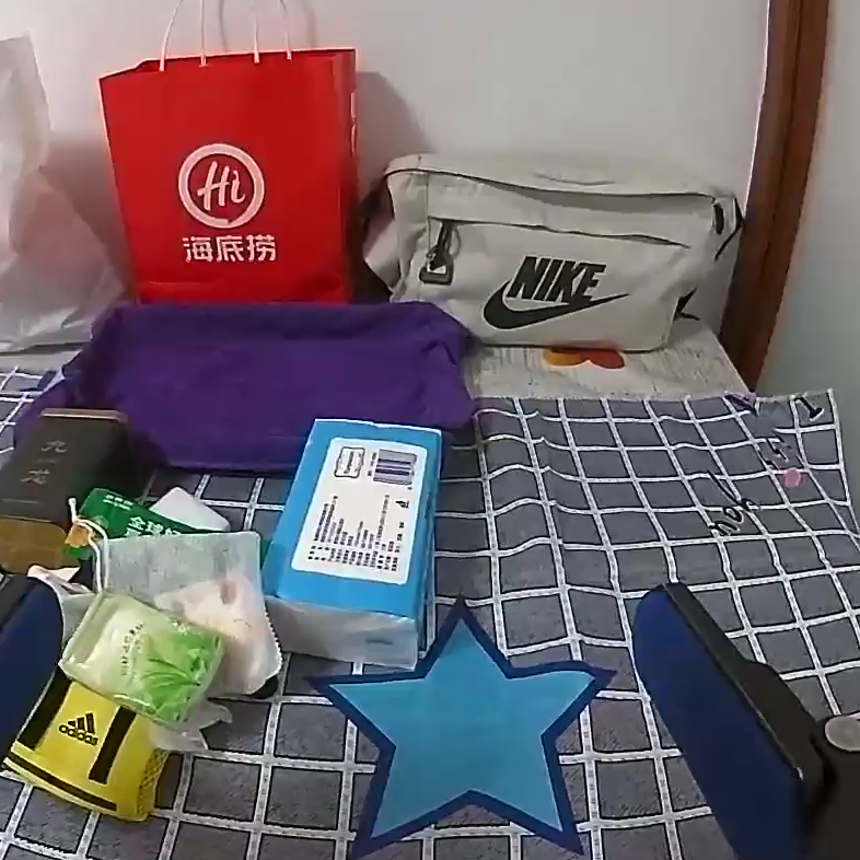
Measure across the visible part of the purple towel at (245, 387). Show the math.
True span ≈ 35.6 cm
Endpoints: (50, 387), (464, 387)
Span in pixels = 464 - 50 = 414 px
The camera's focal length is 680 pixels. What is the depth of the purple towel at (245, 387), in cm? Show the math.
Depth = focal length * true span / span in pixels = 680 * 35.6 / 414 = 58.5 cm
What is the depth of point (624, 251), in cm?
60.6
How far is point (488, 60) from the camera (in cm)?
64.9
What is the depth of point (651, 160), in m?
0.693
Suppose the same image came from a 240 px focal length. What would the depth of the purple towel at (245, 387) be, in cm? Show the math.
Depth = focal length * true span / span in pixels = 240 * 35.6 / 414 = 20.6 cm
